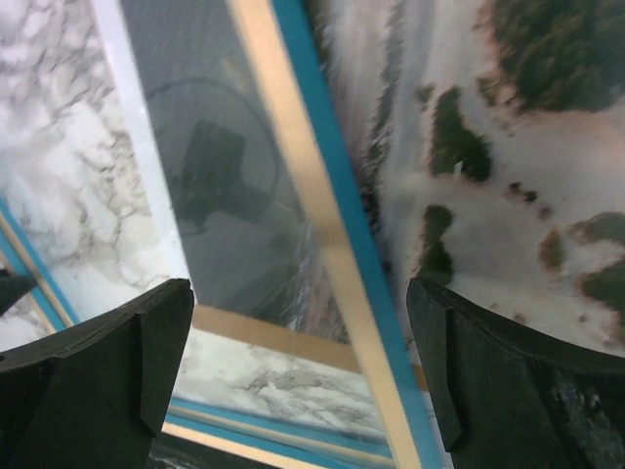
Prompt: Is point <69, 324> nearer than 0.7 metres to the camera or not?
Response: Yep

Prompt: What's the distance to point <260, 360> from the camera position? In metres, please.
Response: Roughly 0.255 metres from the viewpoint.

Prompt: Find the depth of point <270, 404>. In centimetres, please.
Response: It's 27.5 centimetres away.

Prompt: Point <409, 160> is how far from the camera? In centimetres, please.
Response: Around 14.4 centimetres.

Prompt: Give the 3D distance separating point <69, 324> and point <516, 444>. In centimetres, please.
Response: ~40.2 centimetres

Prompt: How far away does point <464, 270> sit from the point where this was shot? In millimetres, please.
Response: Roughly 154 millimetres from the viewpoint.

